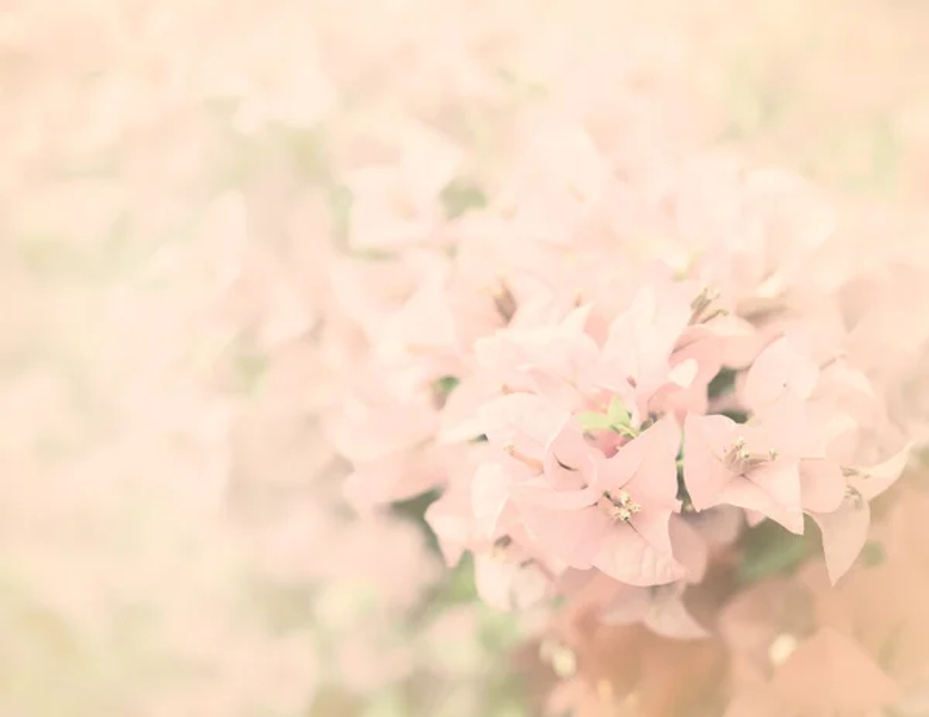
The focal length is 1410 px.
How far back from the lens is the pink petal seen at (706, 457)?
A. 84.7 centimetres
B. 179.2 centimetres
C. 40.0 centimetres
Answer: C
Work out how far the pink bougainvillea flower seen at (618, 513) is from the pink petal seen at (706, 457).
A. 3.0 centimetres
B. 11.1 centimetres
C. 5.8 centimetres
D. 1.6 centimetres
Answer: A
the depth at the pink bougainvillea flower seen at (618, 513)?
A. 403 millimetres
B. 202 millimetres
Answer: A
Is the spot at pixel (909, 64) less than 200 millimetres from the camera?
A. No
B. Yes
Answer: A
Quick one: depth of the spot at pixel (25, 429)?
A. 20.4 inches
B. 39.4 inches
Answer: A
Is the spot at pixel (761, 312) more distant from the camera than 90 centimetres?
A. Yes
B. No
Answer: B
